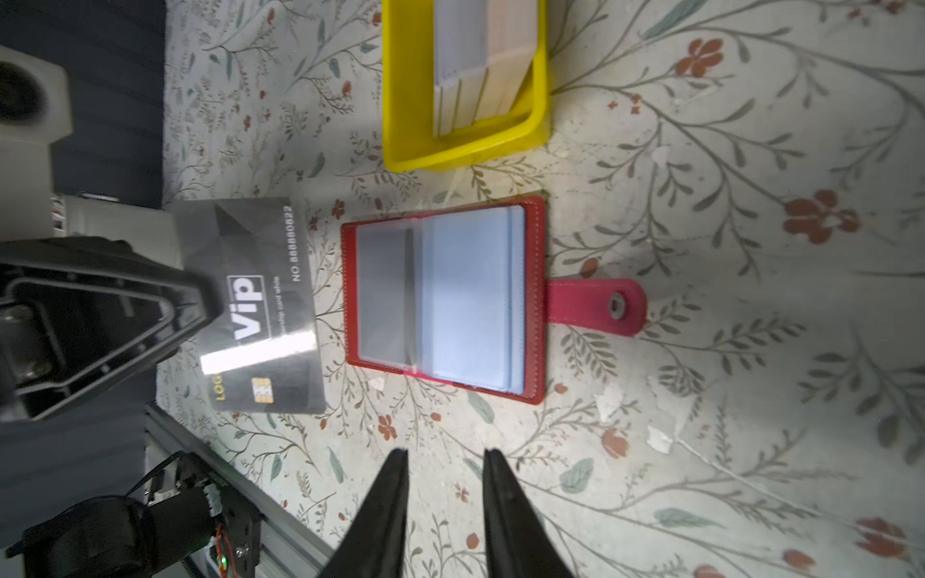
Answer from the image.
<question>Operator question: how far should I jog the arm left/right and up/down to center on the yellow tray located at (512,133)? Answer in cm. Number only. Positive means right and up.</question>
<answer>(2.7, 7.9)</answer>
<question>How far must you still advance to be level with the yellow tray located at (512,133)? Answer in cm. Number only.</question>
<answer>9.4</answer>
